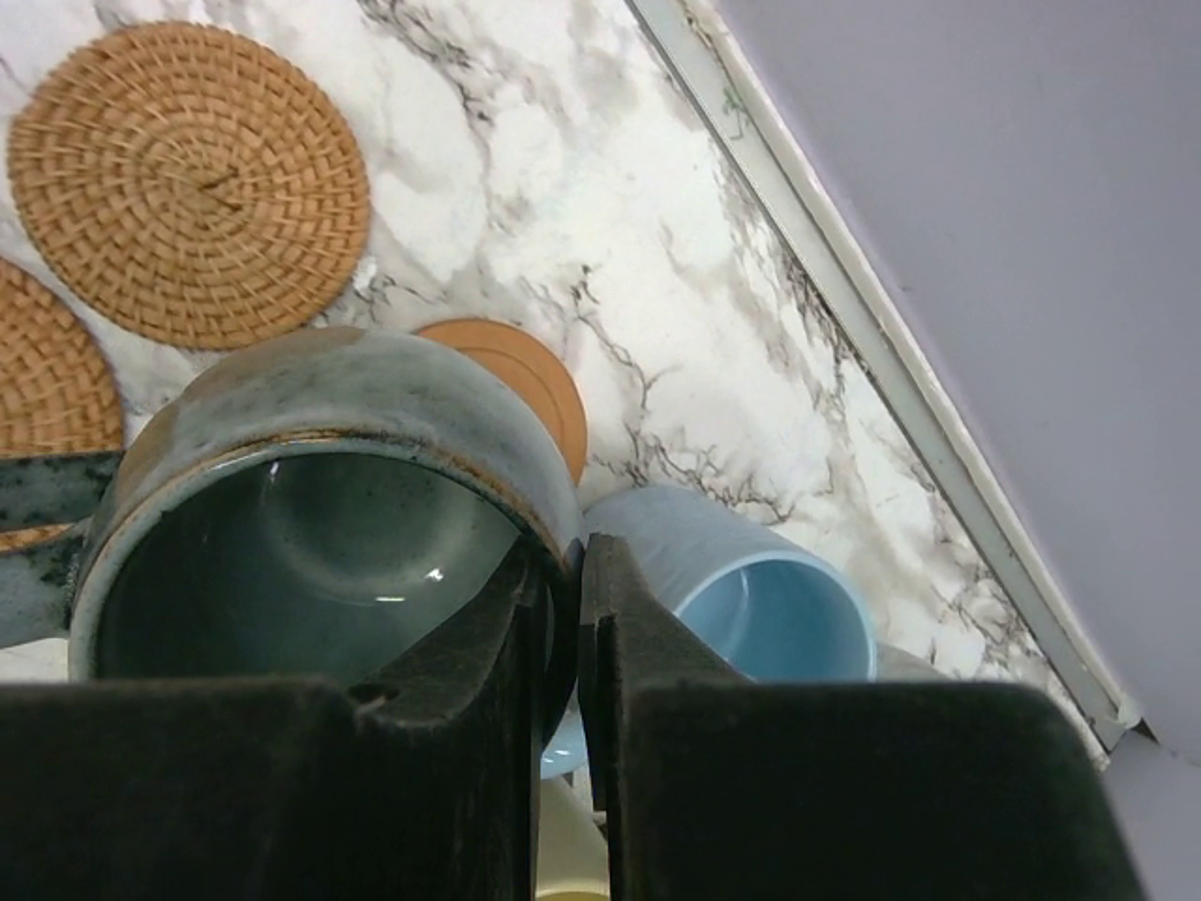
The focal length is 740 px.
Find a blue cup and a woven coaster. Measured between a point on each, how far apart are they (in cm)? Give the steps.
Blue cup: pixel (770, 605), depth ≈ 30.0 cm
Woven coaster: pixel (190, 179), depth ≈ 22.9 cm
Offset in the image plane ≈ 24.6 cm
Depth offset = 30.0 - 22.9 = 7.1 cm
Distance = sqrt(offset in the image plane^2 + depth offset^2) = sqrt(24.6^2 + 7.1^2) = 25.6 cm
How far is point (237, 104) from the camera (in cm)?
23.2
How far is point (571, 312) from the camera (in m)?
0.289
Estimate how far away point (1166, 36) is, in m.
0.202
